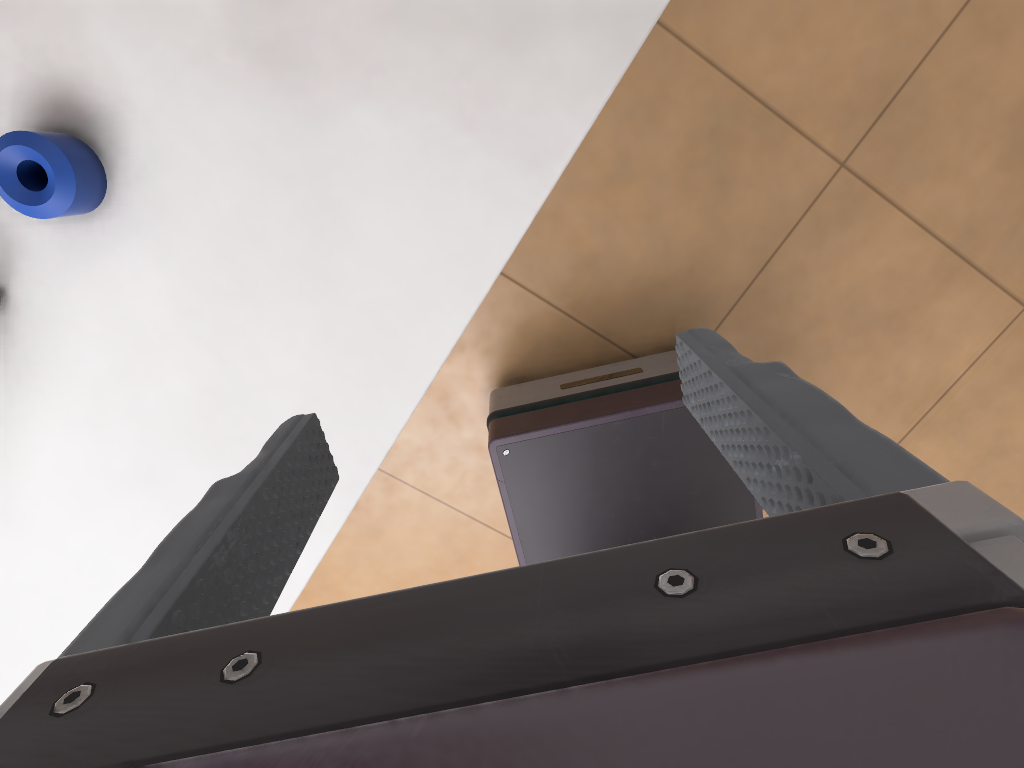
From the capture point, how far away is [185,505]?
1.120ft

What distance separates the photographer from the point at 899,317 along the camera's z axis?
107.9 centimetres

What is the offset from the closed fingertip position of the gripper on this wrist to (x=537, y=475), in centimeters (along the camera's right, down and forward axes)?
(4.2, 13.0, 71.7)

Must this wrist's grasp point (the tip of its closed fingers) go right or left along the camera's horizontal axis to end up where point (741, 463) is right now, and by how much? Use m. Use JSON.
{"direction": "right", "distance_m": 0.056}

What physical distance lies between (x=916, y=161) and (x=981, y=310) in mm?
307

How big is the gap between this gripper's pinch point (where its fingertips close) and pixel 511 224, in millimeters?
135

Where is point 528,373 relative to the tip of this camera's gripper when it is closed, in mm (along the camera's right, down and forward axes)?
(34, -27, 917)

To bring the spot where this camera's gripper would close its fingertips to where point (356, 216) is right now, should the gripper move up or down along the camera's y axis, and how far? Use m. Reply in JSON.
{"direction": "up", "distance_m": 0.088}

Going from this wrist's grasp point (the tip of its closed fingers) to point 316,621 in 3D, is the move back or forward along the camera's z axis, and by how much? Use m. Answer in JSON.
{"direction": "back", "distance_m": 0.112}

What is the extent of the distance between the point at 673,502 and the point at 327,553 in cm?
71.8

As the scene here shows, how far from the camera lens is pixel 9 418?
32.1cm

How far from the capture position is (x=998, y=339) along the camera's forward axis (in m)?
1.097

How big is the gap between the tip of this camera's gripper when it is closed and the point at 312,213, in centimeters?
16.3

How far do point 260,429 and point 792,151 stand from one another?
969mm

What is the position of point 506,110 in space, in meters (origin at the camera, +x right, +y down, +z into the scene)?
(-0.002, -0.124, 0.273)

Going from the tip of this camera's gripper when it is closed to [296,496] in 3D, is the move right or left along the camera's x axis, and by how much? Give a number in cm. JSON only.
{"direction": "left", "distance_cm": 5.4}

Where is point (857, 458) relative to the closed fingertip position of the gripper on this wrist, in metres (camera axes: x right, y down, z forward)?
(0.059, 0.005, -0.088)

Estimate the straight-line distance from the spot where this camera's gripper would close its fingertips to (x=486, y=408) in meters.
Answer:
0.942

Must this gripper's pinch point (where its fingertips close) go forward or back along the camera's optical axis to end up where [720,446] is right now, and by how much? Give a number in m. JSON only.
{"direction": "back", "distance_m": 0.034}

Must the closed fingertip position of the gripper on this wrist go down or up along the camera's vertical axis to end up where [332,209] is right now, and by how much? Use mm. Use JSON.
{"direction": "up", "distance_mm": 91}
